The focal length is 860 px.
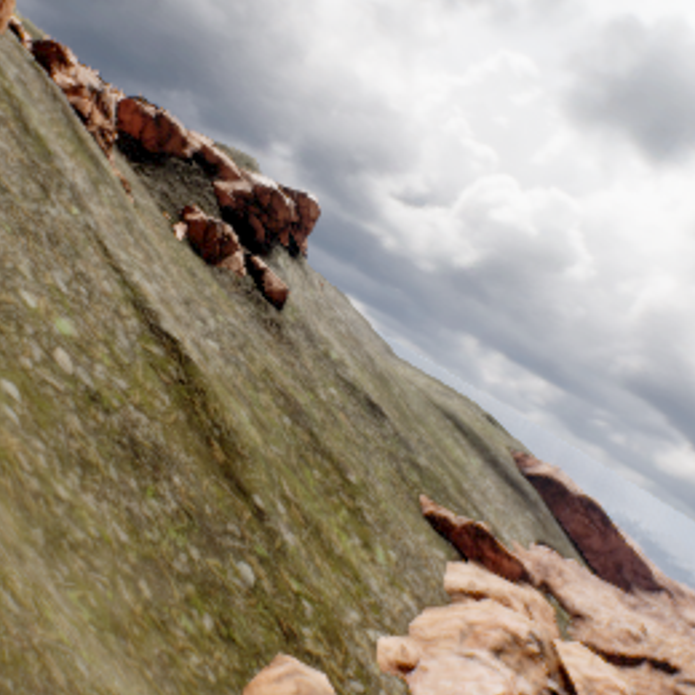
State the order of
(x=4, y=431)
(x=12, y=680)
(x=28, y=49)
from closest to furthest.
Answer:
(x=12, y=680), (x=4, y=431), (x=28, y=49)

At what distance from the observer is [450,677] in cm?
4924

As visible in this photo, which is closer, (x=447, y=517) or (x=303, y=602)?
(x=303, y=602)

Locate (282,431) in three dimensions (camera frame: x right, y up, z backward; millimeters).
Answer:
(-5000, -5764, -62222)

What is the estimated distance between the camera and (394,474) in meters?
79.4

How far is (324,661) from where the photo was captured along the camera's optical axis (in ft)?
138

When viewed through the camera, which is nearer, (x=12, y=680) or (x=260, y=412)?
(x=12, y=680)

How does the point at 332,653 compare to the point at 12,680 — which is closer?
the point at 12,680

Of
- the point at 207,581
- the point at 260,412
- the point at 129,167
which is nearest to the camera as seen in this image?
the point at 207,581

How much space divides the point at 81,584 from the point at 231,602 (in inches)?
452

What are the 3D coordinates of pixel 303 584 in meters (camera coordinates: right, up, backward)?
(-2.52, -11.99, -45.56)

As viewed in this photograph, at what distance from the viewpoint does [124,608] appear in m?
30.2

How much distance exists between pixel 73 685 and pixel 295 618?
78.5 ft

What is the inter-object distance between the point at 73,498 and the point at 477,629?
30784 millimetres

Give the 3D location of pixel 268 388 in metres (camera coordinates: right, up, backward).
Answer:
(-6.37, -2.89, -66.23)

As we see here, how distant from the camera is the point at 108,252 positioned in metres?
50.0

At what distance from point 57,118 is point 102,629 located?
40.9m

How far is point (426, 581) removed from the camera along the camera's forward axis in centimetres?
6491

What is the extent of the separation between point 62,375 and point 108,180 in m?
27.5

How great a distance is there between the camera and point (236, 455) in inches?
1900

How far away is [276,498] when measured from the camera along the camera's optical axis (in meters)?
50.1

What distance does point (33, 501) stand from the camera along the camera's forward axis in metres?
28.4

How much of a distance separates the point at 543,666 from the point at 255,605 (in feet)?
69.1
